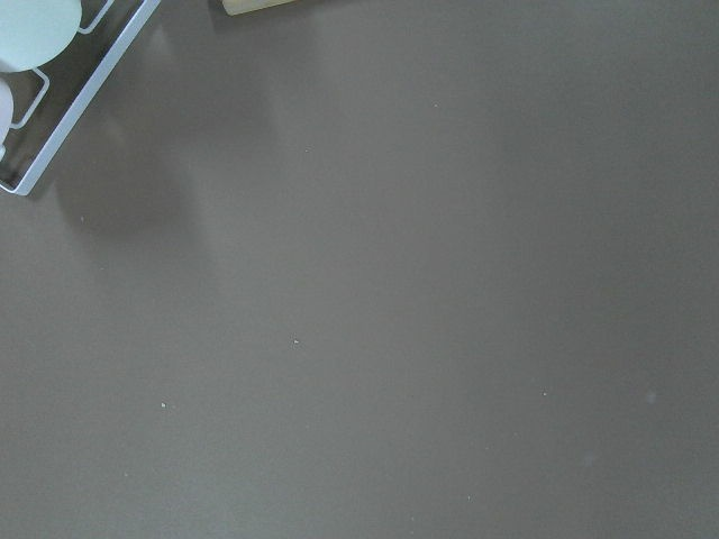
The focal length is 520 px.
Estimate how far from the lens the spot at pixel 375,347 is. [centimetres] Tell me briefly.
The camera sees the spot at pixel 375,347 at a depth of 39.0 centimetres.
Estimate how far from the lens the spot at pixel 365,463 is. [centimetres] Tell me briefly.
The camera sees the spot at pixel 365,463 at a depth of 38.9 centimetres.
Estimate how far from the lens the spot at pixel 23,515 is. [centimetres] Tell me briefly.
The camera sees the spot at pixel 23,515 at a depth of 39.1 centimetres.
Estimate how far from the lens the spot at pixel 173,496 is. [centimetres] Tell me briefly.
The camera sees the spot at pixel 173,496 at a depth of 39.0 centimetres.
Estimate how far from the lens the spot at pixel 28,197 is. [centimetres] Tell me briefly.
The camera sees the spot at pixel 28,197 at a depth of 39.5 centimetres.
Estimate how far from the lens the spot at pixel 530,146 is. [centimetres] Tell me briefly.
The camera sees the spot at pixel 530,146 at a depth of 39.1 centimetres.
